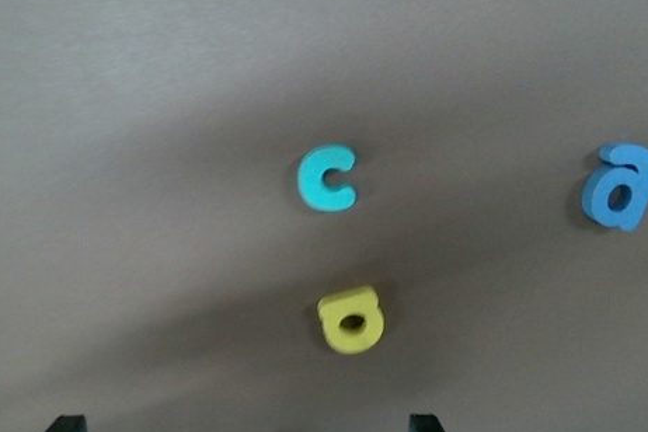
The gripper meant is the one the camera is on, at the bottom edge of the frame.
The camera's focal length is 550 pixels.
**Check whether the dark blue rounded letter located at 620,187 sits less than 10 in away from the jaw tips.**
Yes.

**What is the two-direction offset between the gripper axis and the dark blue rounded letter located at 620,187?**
Right by 5.7 in / up by 2.8 in.

